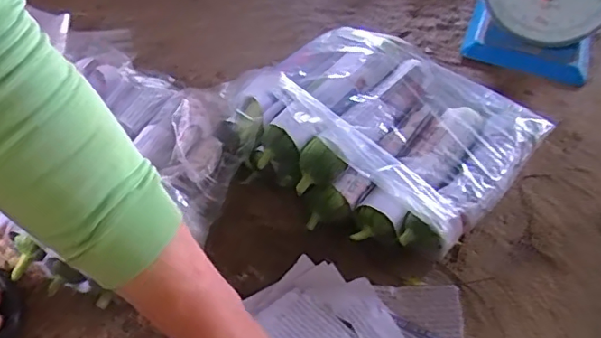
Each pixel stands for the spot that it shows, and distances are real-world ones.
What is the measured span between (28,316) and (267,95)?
0.344m

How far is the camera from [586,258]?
619mm

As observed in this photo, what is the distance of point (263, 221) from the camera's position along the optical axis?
2.095ft

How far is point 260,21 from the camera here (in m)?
0.950

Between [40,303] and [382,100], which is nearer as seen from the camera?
[40,303]

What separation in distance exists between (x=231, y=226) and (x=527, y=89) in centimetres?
47.6

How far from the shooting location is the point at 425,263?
0.589 meters

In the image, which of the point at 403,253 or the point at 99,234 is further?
the point at 403,253

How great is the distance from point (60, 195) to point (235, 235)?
1.079 feet

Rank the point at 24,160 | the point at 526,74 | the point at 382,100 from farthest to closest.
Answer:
1. the point at 526,74
2. the point at 382,100
3. the point at 24,160

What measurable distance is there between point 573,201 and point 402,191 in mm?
255

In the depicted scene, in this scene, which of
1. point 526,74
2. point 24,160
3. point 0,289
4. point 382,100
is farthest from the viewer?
point 526,74

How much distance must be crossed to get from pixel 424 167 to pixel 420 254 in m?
0.097

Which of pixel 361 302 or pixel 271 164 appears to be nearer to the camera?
pixel 361 302

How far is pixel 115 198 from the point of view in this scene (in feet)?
1.081

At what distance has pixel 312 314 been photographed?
21.86 inches

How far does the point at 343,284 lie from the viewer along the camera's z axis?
0.577 meters

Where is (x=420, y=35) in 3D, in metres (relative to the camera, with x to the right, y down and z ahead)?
(0.201, -0.222, 0.902)

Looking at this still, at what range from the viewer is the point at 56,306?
56.3 centimetres

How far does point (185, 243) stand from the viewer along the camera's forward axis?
14.06 inches

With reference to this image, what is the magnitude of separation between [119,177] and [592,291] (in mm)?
520

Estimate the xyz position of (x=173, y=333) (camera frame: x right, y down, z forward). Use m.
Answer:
(-0.081, 0.105, 0.347)

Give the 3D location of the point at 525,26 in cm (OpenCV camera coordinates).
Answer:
(34.4, -21.7, 82.5)
